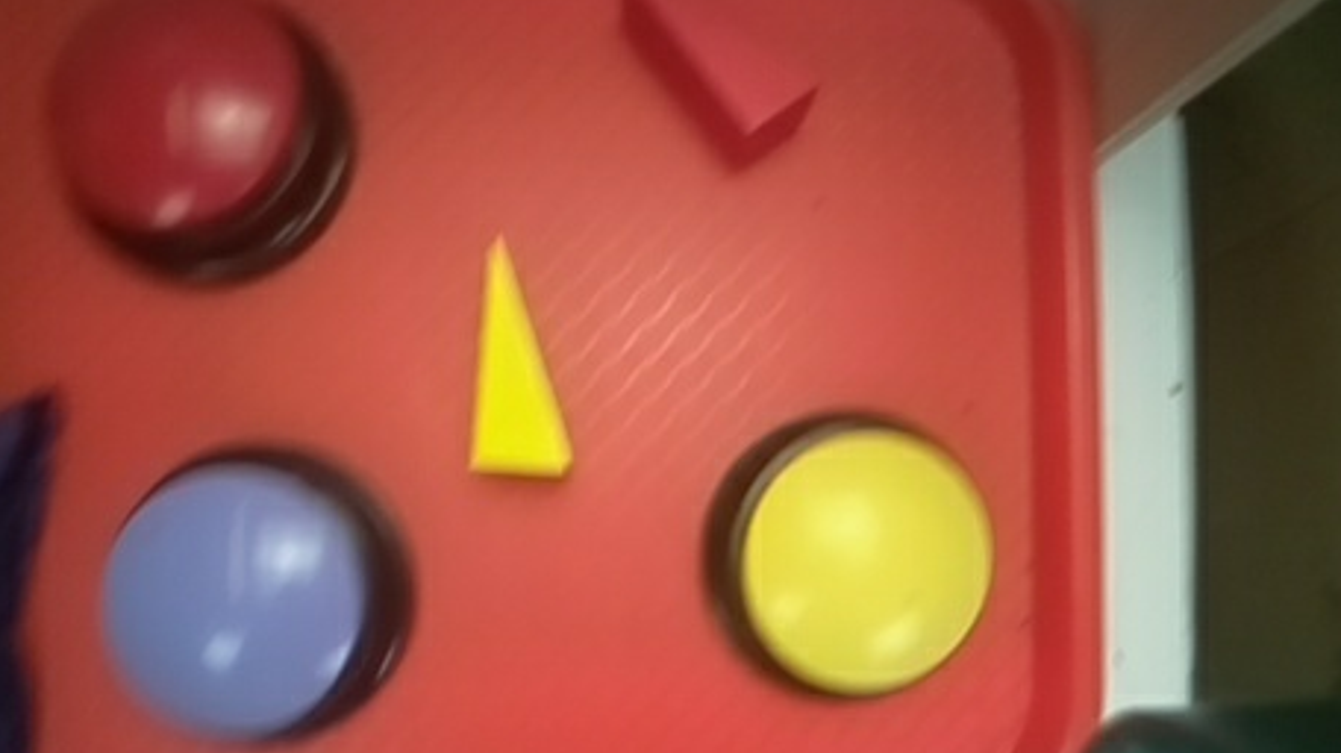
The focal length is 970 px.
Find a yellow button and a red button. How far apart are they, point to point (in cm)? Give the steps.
Yellow button: at (863, 551), depth ~ 27.3 cm
Red button: at (177, 101), depth ~ 25.1 cm
Offset across the image ~ 22.2 cm
Depth offset = 27.3 - 25.1 = 2.2 cm
Total distance = sqrt(offset across the image**2 + depth offset**2) = sqrt(22.2**2 + 2.2**2) = 22.3 cm
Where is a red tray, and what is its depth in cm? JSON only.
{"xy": [569, 742], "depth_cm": 29.3}
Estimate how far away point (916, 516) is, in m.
0.274
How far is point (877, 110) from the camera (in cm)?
30.9
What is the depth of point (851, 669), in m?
0.276
